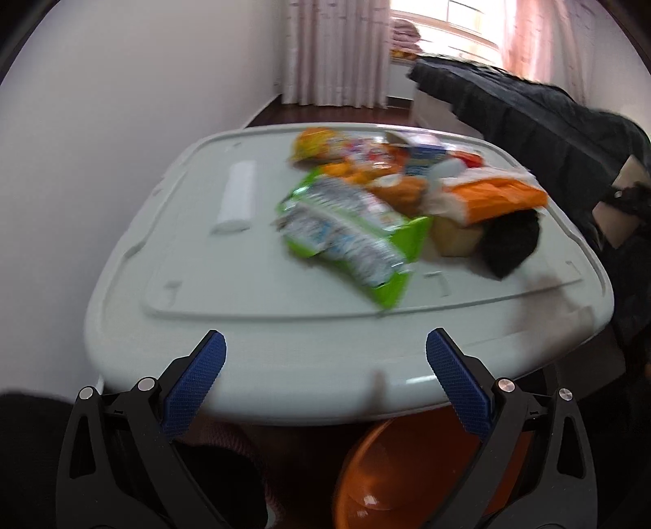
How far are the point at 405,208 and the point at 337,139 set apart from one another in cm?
13.4

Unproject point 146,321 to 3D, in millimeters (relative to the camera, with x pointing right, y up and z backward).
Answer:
(-150, -47, -164)

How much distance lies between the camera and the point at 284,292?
188mm

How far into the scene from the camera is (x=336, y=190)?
212 millimetres

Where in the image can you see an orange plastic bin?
(407, 472)

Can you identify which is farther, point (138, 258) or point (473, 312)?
point (138, 258)

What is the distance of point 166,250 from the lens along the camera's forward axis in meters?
0.216

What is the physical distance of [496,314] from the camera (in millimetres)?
174

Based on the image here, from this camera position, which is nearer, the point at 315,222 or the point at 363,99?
the point at 315,222

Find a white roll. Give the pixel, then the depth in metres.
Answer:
(240, 195), 0.251 metres

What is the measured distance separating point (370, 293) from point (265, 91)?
68.19 inches

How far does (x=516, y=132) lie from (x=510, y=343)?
54.3 centimetres

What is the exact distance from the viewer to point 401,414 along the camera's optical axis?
142mm

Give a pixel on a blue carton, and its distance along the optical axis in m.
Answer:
[427, 154], 0.273 m

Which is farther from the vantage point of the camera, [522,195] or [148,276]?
[148,276]

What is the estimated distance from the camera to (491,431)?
46mm

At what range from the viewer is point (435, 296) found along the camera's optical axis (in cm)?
18.6

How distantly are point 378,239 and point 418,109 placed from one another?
1.393 metres

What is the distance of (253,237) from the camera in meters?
0.228

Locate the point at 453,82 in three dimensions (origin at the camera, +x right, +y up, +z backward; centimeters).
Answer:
(45.6, 66.3, -64.3)
